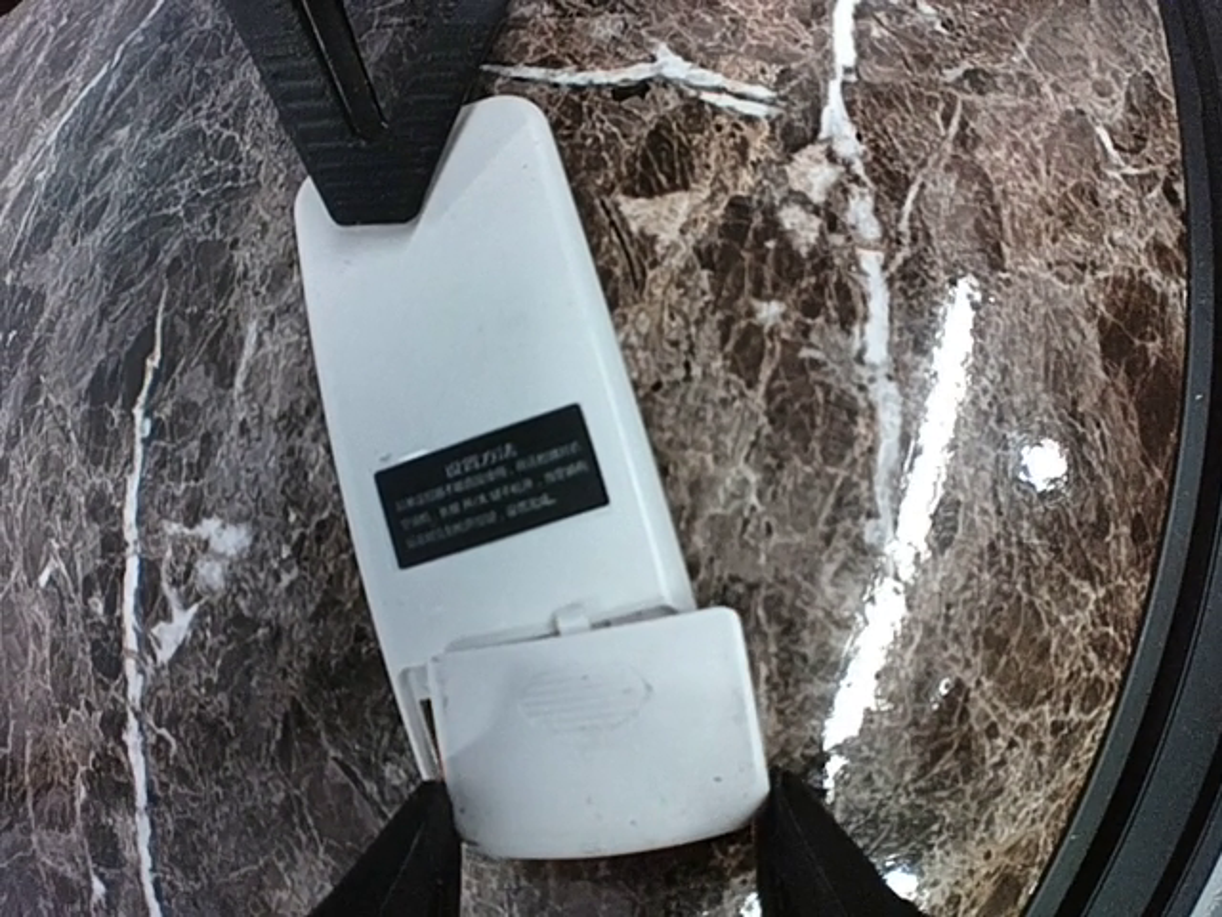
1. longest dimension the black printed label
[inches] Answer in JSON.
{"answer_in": 1.4}
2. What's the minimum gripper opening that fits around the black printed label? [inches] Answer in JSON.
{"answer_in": 0.6}
